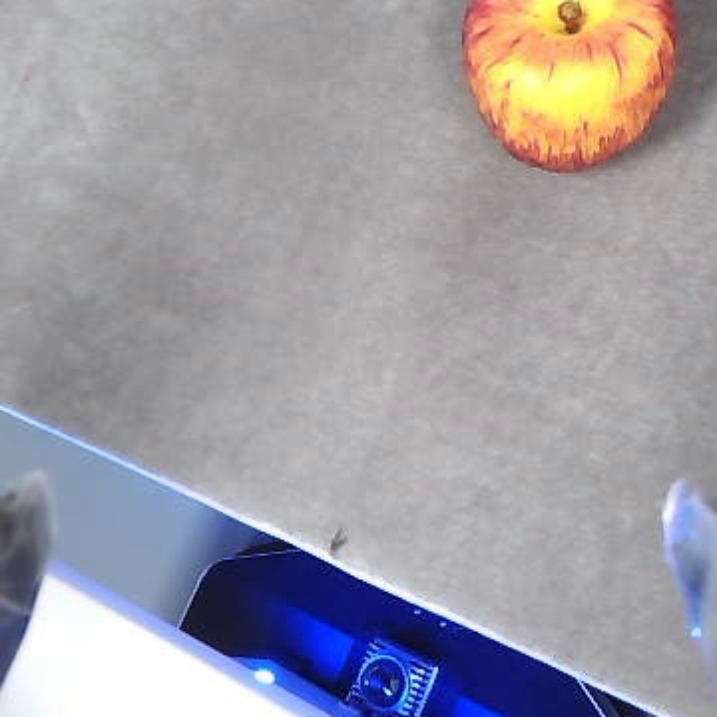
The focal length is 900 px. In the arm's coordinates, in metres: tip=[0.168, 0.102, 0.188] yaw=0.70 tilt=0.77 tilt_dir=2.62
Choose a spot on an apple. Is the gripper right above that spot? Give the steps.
Apple: at (568, 50)
Going straight down, the gripper lands at: (536, 587)
Gap right in the image ~ 0.028 m
Gap up in the image ~ 0.154 m
Image right, in the arm's axes = (cos(yaw), sin(yaw)) = (cos(0.70), sin(0.70)) = (0.765, 0.644)
Image up, in the arm's axes = (-sin(yaw), cos(yaw)) = (-0.644, 0.765)
Move = gap right * image right + gap up * image up = 0.028 * (0.765, 0.644) + 0.154 * (-0.644, 0.765) = (-0.078, 0.136) m
Target = tip + move = (0.168, 0.102) + (-0.078, 0.136) = (0.090, 0.238) m
Distance to move = sqrt((-0.078)**2 + 0.136**2) = 0.157 m
Lined up (within 0.02 m)? 0.157 >= 0.02, so no
